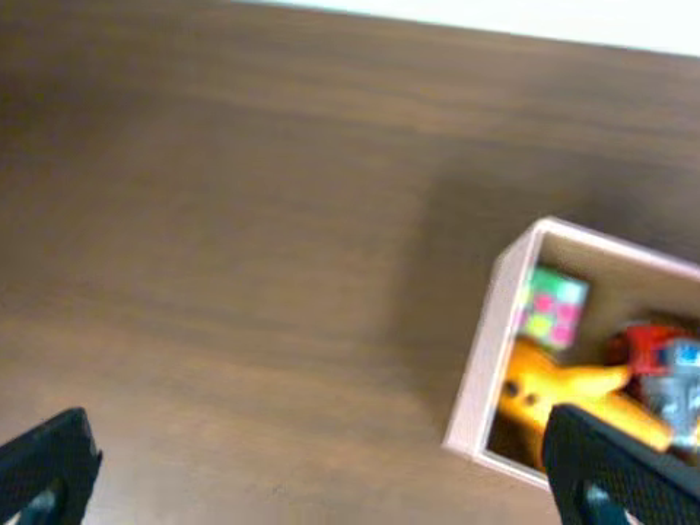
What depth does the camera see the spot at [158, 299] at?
0.452 meters

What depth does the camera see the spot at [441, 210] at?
0.485 meters

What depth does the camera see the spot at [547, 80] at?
0.535 meters

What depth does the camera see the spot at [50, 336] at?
0.439 meters

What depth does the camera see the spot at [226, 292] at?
0.455 meters

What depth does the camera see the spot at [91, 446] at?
0.092 meters

